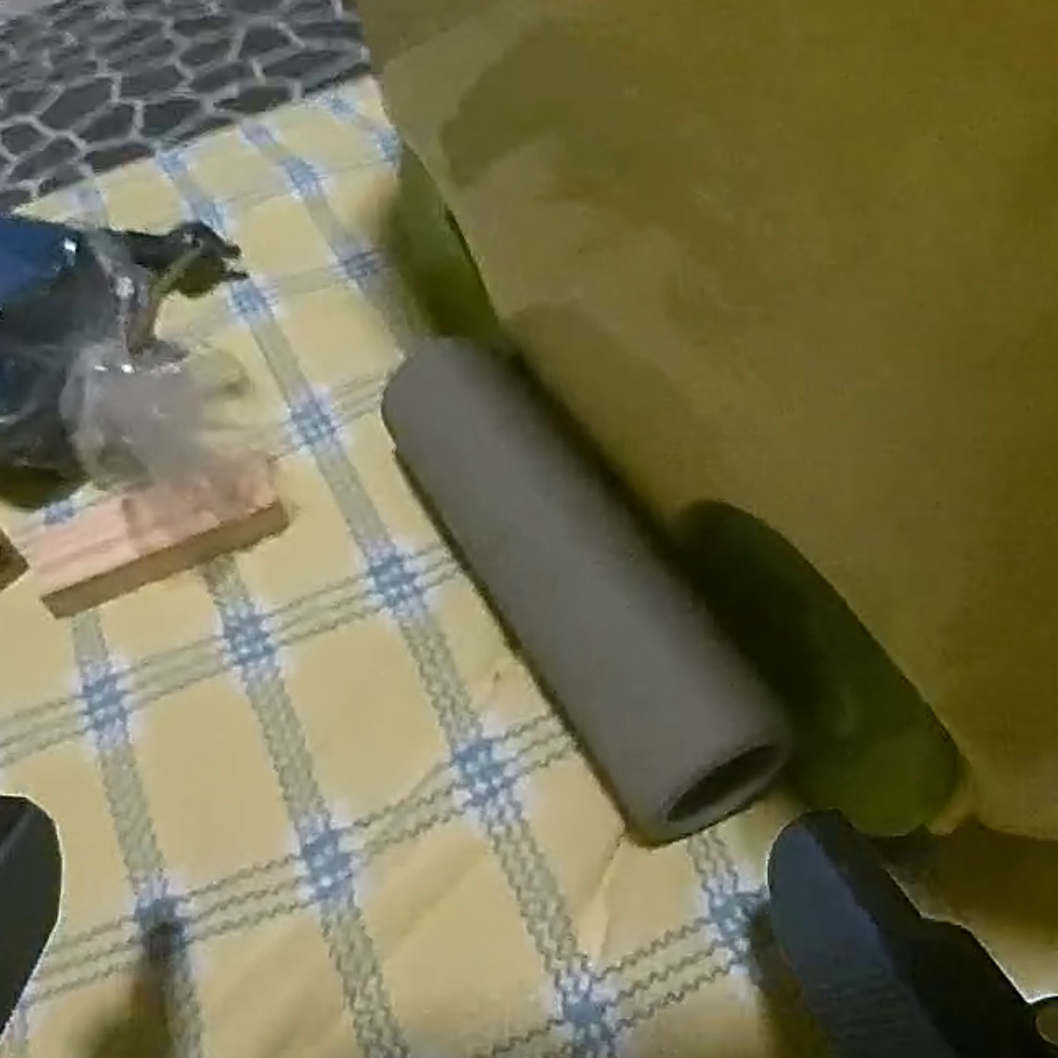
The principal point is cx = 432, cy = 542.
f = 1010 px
Give three numbers, x, y, z, in centimetres: the position of the grey foam tube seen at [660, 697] relative to the camera, with axes x right, y down, z forward.
3.5, 2.3, 14.0

